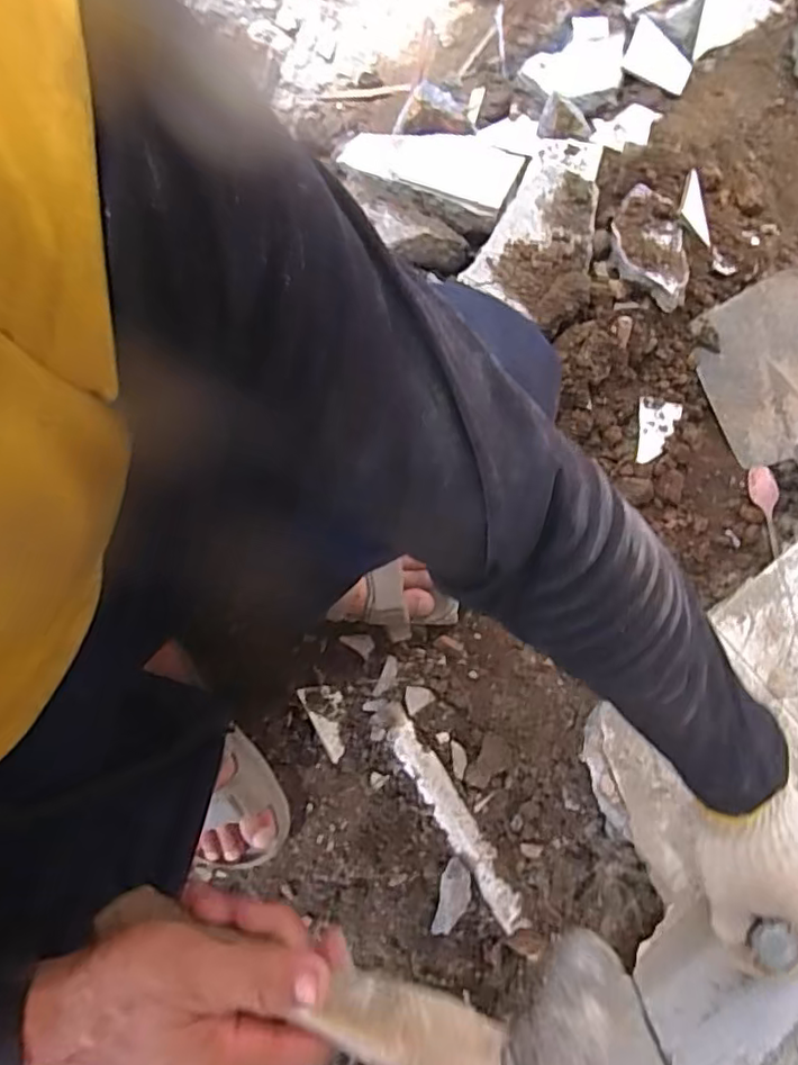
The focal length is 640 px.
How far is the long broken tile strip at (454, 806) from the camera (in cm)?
68.3
